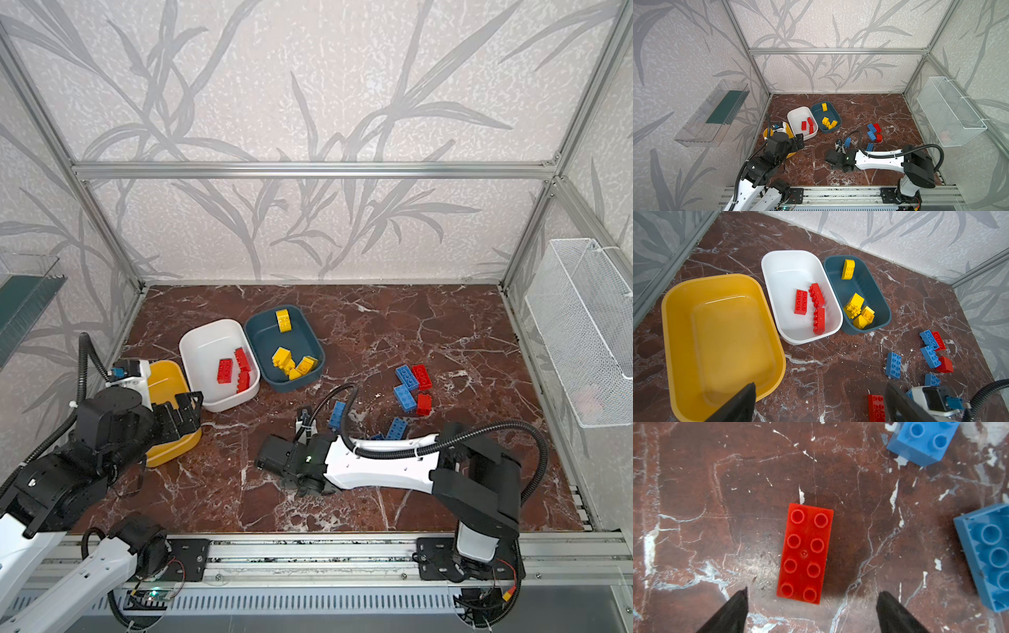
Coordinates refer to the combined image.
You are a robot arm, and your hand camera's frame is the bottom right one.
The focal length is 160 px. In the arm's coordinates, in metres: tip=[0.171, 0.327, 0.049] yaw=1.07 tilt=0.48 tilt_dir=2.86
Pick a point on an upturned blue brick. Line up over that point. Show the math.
Upturned blue brick: at (996, 558)
Spot straight below the gripper: (811, 583)
Error right in the picture ≈ 0.130 m
Error up in the picture ≈ 0.015 m
Picture right, in the arm's axes = (cos(yaw), sin(yaw)) = (cos(1.07), sin(1.07)) = (0.480, 0.877)
Picture up, in the arm's axes = (-sin(yaw), cos(yaw)) = (-0.877, 0.480)
Move = error right × picture right + error up × picture up = 0.130 × (0.480, 0.877) + 0.015 × (-0.877, 0.480) = (0.049, 0.121) m
Target = tip + move = (0.171, 0.327) + (0.049, 0.121) = (0.220, 0.448) m
Distance to move = √(0.049² + 0.121²) = 0.131 m
Lined up before moving (within 0.02 m)? 0.131 ≥ 0.02, so no
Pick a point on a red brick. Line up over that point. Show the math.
Red brick: at (805, 553)
Spot straight below the gripper: (811, 583)
Error right in the picture ≈ -0.005 m
Error up in the picture ≈ 0.019 m
Picture right, in the arm's axes = (cos(yaw), sin(yaw)) = (cos(1.07), sin(1.07)) = (0.480, 0.877)
Picture up, in the arm's axes = (-sin(yaw), cos(yaw)) = (-0.877, 0.480)
Move = error right × picture right + error up × picture up = -0.005 × (0.480, 0.877) + 0.019 × (-0.877, 0.480) = (-0.019, 0.005) m
Target = tip + move = (0.171, 0.327) + (-0.019, 0.005) = (0.152, 0.332) m
Distance to move = √((-0.019)² + 0.005²) = 0.01965 m
Lined up before moving (within 0.02 m)? 0.01965 < 0.02, so yes
